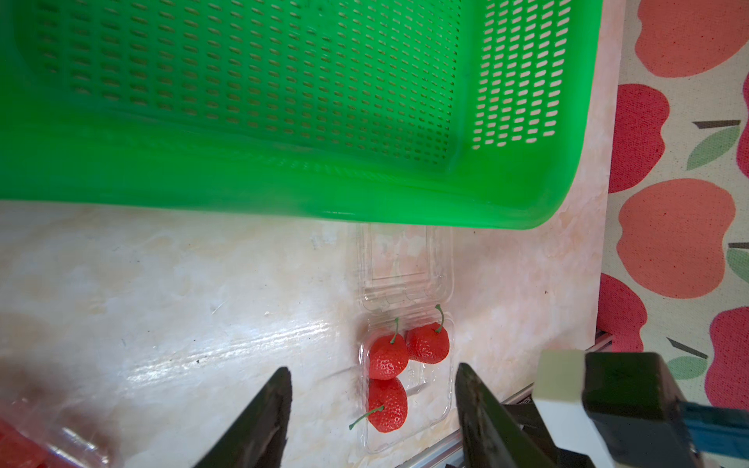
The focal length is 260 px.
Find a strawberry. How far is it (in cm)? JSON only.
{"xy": [388, 355], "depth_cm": 21.7}
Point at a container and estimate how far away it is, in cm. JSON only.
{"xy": [404, 254], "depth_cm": 25.1}
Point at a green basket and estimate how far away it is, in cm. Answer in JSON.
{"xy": [386, 111], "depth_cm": 21.9}
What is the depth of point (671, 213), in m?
0.441
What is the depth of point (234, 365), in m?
0.186
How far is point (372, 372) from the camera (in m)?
0.218
